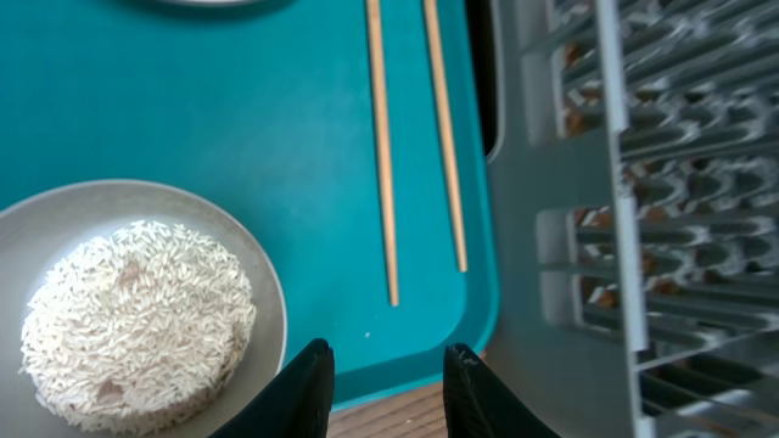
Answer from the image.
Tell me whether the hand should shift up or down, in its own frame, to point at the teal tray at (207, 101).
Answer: Move the gripper up.
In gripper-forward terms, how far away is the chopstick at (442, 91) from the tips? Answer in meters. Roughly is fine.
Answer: Around 0.19 m forward.
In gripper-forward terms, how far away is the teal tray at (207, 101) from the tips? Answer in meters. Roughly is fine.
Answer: Around 0.14 m forward.
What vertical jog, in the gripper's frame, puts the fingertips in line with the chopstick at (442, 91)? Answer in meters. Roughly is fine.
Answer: It's 0.04 m up in the gripper's frame.
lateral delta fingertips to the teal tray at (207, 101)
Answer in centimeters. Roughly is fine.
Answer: Something like 9 cm to the left.
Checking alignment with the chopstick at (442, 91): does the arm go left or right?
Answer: My answer: right.
